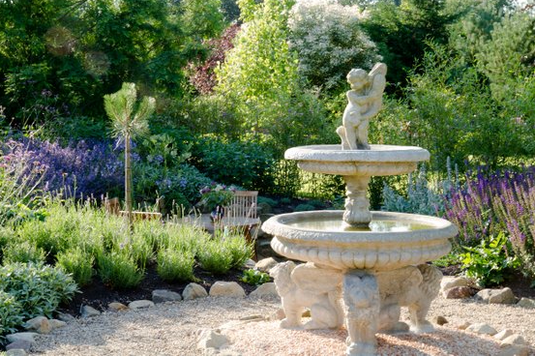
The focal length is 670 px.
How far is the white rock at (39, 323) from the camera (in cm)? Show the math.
Edges: (25, 322), (51, 328)
Physical span ≈ 21.1 cm
Apparent span = √((51 − 25)² + (328 − 322)²) = 27 px
Depth = focal length × physical span ÷ apparent span = 670 × 21.1 ÷ 27 = 523.6 cm
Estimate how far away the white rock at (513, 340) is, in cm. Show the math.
Edges: (501, 342), (528, 343)
Physical span ≈ 19.6 cm
Apparent span = √((528 − 501)² + (343 − 342)²) = 27 px
Depth = focal length × physical span ÷ apparent span = 670 × 19.6 ÷ 27 = 486.4 cm
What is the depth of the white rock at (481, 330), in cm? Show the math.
Edges: (466, 328), (497, 331)
Physical span ≈ 24.2 cm
Apparent span = √((497 − 466)² + (331 − 328)²) = 31 px
Depth = focal length × physical span ÷ apparent span = 670 × 24.2 ÷ 31 = 523.0 cm
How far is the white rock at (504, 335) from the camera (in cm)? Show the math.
Edges: (494, 339), (511, 330)
Physical span ≈ 14.6 cm
Apparent span = √((511 − 494)² + (339 − 330)²) = 19 px
Depth = focal length × physical span ÷ apparent span = 670 × 14.6 ÷ 19 = 514.8 cm
